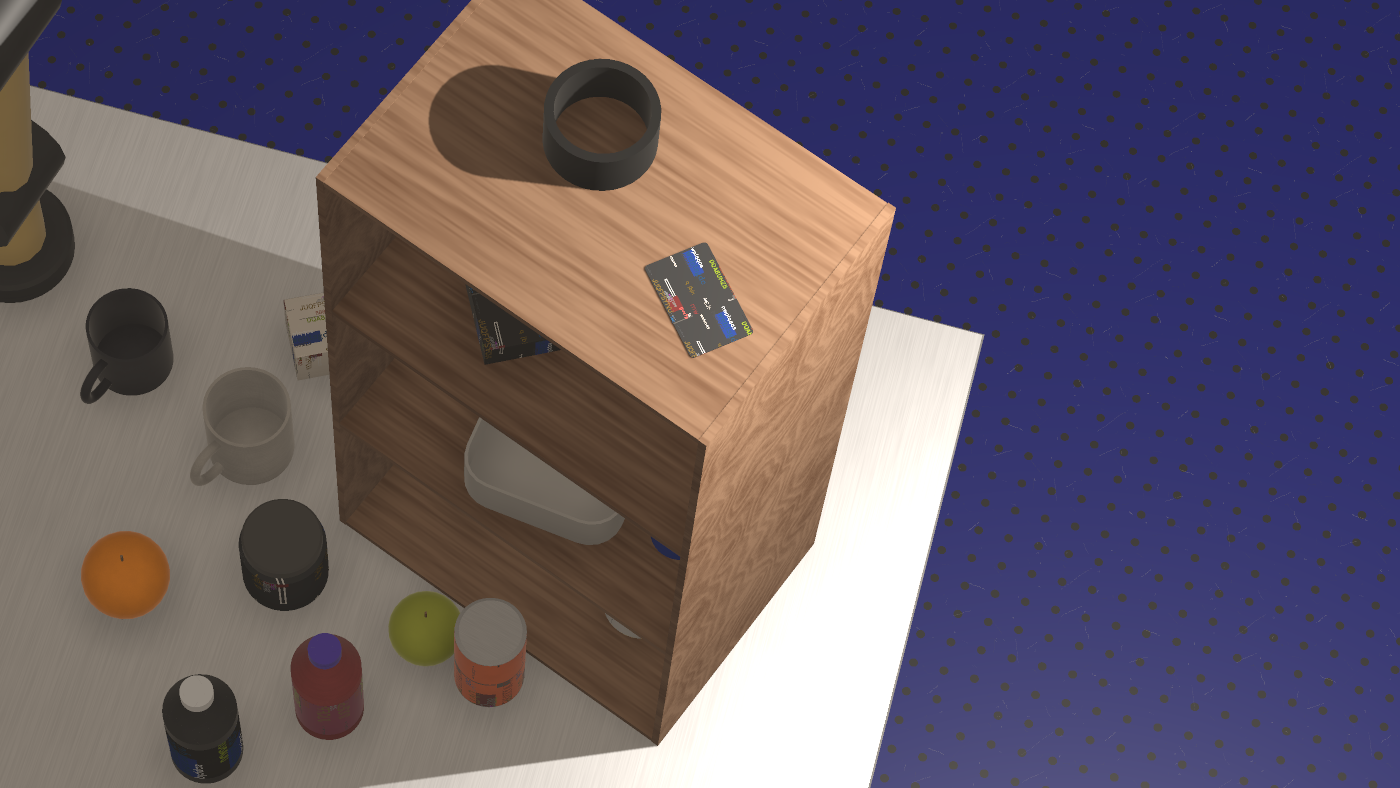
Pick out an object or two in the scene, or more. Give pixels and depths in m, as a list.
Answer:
- bottle [327,686]: 3.343 m
- mug [127,344]: 3.599 m

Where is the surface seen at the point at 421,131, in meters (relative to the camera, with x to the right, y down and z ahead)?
(-0.219, -0.206, 2.915)

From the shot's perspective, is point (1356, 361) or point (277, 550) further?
point (1356, 361)

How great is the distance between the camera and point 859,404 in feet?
11.897

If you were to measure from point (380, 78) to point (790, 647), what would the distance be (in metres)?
1.296

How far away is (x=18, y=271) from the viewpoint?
3590mm

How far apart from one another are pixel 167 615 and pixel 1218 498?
4.698 feet

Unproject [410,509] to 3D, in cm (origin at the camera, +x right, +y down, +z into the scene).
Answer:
(-27.6, 11.0, 354.4)

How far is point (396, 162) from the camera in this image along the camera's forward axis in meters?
2.903

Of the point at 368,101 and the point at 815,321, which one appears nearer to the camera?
the point at 815,321

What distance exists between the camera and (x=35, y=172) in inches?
136.73

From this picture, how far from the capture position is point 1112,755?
4.250 meters

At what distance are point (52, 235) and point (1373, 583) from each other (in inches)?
64.91

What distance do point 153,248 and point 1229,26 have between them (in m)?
1.598

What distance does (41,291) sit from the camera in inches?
142.01

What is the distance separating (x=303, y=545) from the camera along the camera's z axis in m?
3.428

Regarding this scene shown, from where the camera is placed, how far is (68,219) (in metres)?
3.618

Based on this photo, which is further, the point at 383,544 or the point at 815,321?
the point at 383,544
